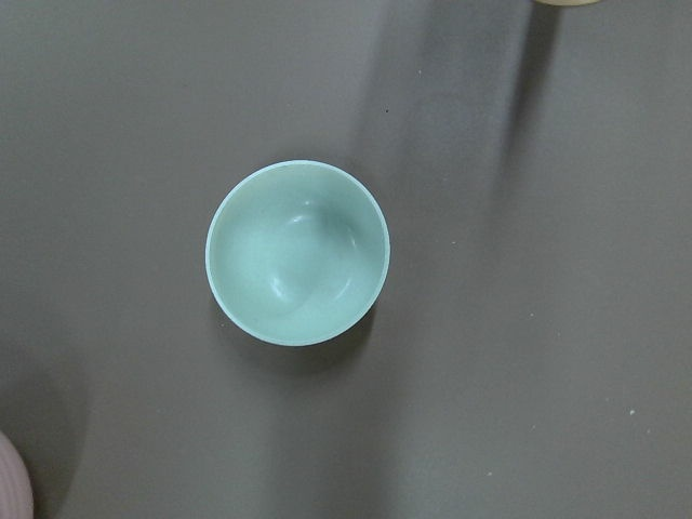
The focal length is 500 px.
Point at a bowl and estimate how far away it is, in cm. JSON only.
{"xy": [298, 237], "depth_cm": 41.4}
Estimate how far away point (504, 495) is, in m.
0.377
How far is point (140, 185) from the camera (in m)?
0.440
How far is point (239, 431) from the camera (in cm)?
40.3
